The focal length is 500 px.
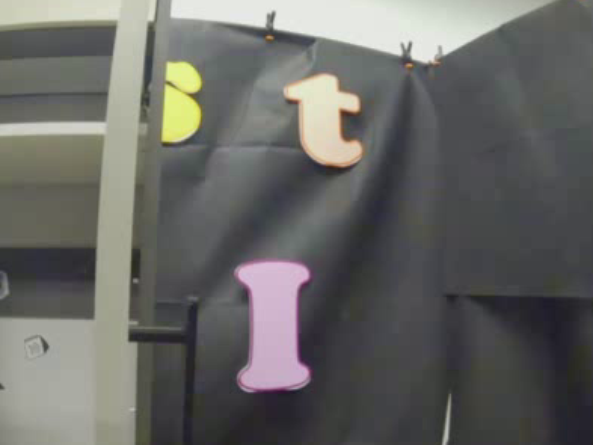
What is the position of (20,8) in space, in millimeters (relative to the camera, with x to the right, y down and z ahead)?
(-301, -328, 474)

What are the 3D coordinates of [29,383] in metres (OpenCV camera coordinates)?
(-0.453, 0.299, 0.687)

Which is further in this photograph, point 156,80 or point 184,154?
point 184,154

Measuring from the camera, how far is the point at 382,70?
1.305 metres

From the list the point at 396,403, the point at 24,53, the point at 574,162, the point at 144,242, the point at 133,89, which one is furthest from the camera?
the point at 396,403

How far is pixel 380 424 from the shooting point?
1.090 meters

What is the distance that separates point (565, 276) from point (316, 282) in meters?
0.558

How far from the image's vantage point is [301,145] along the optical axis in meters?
1.175

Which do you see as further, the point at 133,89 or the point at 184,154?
the point at 184,154

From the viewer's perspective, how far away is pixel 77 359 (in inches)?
28.59

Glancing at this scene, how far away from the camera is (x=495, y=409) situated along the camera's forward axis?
97.2 cm

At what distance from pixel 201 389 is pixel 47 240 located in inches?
20.34

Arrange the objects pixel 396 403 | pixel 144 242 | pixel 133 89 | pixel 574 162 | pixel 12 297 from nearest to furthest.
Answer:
pixel 133 89, pixel 144 242, pixel 12 297, pixel 574 162, pixel 396 403

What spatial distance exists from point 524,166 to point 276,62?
0.672 metres

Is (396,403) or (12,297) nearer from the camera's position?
(12,297)

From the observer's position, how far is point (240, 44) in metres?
1.220

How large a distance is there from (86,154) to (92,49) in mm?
182

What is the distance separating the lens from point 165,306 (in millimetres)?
1006

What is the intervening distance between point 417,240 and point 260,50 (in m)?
0.682

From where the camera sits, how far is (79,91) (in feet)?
2.391

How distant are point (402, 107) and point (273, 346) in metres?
0.791

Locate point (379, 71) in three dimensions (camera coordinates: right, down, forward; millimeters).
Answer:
(249, -490, 1301)

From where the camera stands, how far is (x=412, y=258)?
1177 millimetres
